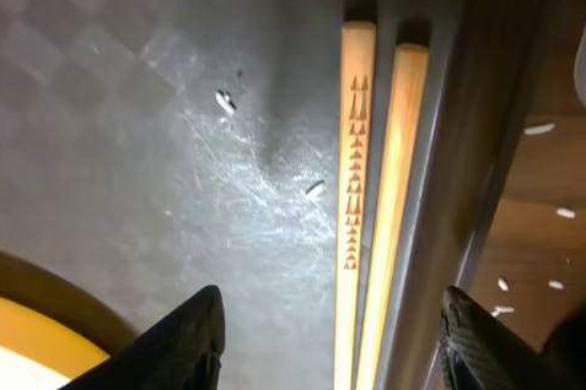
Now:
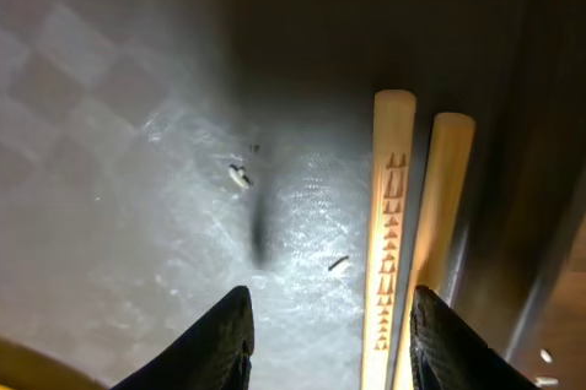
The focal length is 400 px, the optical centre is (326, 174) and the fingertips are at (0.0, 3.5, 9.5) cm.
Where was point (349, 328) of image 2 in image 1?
[324, 251]
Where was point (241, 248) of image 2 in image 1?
[227, 170]
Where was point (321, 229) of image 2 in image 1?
[298, 153]
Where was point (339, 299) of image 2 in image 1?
[315, 223]
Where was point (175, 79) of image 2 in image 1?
[169, 7]
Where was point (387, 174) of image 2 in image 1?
[351, 97]
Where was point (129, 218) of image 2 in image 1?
[128, 142]
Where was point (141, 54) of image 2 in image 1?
out of view
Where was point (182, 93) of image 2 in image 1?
[176, 20]
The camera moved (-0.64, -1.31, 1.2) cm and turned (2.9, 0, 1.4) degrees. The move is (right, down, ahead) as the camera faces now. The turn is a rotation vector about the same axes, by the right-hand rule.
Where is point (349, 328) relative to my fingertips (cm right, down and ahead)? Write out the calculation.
Match in image 1: (324, 251)
Lens distortion: small
Without the rotation = (324, 251) rotated by (-2.9, 0, -1.4) degrees = (326, 272)
Shift in y = 272 - 328 = -56 px
Pixels from centre = 272 - 174 = 98 px
Depth = (focal length · move down - pixels from centre · move ahead) / shift = (400 · (-1.31) - 98 · 1.2) / (-56) = (-524 - 117.6) / (-56) = -641.6 / (-56) = 11.5 cm
Right of the camera = (x - centre x) · depth / focal length = (349 - 326) · 11.5 / 400 = 0.7 cm
Down from the camera = (y - centre y) · depth / focal length = (328 - 174) · 11.5 / 400 = 4.4 cm
From the fingertips = (right, down, depth) - fingertips = (0.7, 4.4, 11.5) - (0.0, 3.5, 9.5) = (0.7, 0.9, 2.0) cm
Is that point where the fingertips would close? maybe
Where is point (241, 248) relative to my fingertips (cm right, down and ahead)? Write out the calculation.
Match in image 1: (227, 170)
Lens distortion: small
Without the rotation = (227, 170) rotated by (-2.9, 0, -1.4) degrees = (227, 193)
Shift in y = 193 - 248 = -55 px
Pixels from centre = 193 - 174 = 19 px
Depth = (focal length · move down - pixels from centre · move ahead) / shift = (400 · (-1.31) - 19 · 1.2) / (-55) = (-524 - 22.8) / (-55) = -546.8 / (-55) = 9.9 cm
Right of the camera = (x - centre x) · depth / focal length = (241 - 326) · 9.9 / 400 = -2.1 cm
Down from the camera = (y - centre y) · depth / focal length = (248 - 174) · 9.9 / 400 = 1.8 cm
From the fingertips = (right, down, depth) - fingertips = (-2.1, 1.8, 9.9) - (0.0, 3.5, 9.5) = (-2.1, -1.7, 0.4) cm
Is that point where the fingertips would close? maybe
